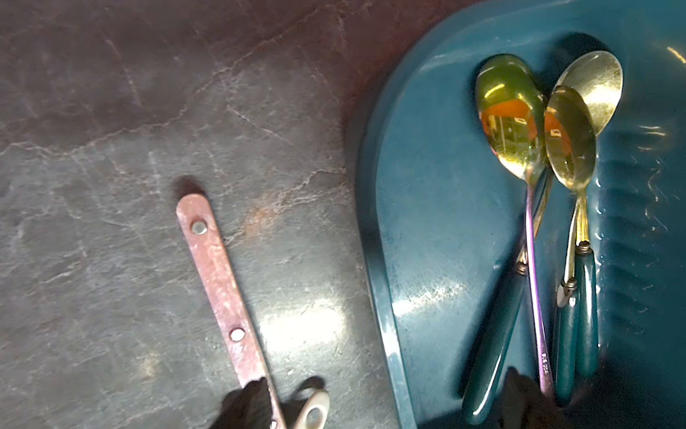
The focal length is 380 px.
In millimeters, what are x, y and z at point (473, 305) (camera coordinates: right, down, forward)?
(73, 46, 207)

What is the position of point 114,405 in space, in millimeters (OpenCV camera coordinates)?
(-93, 73, 178)

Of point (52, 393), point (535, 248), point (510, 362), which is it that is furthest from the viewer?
point (510, 362)

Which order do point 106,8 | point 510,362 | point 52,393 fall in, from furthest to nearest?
point 510,362 → point 52,393 → point 106,8

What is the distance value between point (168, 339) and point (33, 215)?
66 millimetres

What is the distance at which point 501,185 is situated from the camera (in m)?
0.189

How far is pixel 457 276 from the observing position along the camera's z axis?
7.84 inches

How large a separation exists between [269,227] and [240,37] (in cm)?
7.2

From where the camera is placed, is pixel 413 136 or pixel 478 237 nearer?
pixel 413 136

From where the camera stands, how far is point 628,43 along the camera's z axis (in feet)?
0.515

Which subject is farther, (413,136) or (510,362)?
(510,362)

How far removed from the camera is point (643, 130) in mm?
173

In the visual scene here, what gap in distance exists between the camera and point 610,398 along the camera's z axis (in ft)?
0.755

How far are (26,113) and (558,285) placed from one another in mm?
255

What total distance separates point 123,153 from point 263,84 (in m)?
0.056

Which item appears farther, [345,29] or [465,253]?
[465,253]

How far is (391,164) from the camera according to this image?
0.566ft

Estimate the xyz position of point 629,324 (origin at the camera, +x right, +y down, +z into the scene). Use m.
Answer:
(0.174, 0.062, 0.216)

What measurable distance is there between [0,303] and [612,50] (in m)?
0.274

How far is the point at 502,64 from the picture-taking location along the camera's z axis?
0.163 meters

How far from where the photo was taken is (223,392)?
7.38 inches

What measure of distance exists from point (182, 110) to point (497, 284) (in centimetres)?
17.4

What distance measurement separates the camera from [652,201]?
0.181 m
